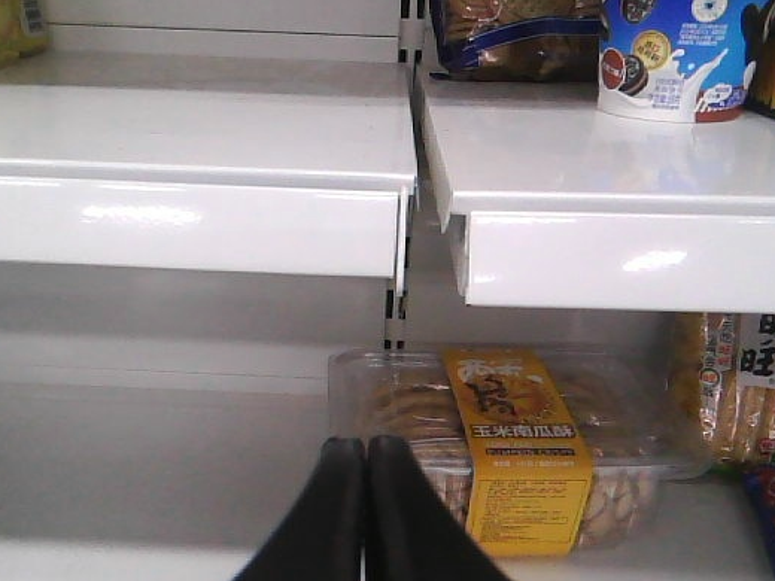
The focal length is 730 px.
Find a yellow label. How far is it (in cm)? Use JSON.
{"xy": [532, 461], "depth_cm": 44.3}
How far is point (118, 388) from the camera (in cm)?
68.6
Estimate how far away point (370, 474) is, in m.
0.10
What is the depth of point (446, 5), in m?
0.45
